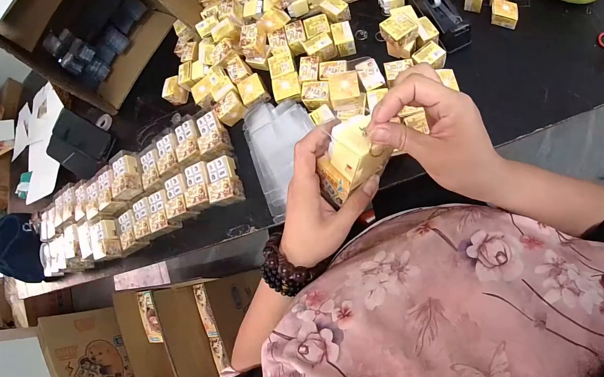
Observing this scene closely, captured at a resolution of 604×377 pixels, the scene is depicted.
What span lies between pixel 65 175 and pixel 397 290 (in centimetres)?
96.7

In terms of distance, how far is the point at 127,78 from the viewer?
0.74 metres

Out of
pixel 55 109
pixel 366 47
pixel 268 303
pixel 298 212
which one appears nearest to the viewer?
pixel 298 212

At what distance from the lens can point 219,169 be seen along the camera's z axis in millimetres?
544

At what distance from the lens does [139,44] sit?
754 millimetres

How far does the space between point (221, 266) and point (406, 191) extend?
1.06 metres

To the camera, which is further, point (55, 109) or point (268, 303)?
point (55, 109)

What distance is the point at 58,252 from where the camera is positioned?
612 millimetres

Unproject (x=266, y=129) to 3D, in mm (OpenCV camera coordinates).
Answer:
(-64, -104, 542)

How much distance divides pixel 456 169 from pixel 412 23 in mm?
338

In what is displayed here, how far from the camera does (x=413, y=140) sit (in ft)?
0.75

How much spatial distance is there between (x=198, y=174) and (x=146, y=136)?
253 mm

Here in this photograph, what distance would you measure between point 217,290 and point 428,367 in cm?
71.2

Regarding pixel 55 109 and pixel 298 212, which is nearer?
pixel 298 212

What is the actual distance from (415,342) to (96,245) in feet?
2.09

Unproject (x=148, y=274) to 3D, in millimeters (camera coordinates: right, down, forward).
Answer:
(-788, 440, 1411)

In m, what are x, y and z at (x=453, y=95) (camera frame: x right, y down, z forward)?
(0.109, -0.068, 0.201)

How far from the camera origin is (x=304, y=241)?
29.0 centimetres

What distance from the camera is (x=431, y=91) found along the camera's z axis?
8.06 inches

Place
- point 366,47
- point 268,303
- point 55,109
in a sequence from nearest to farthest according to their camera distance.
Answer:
point 268,303
point 366,47
point 55,109

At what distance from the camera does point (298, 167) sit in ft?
0.92

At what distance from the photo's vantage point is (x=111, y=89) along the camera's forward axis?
74.8cm
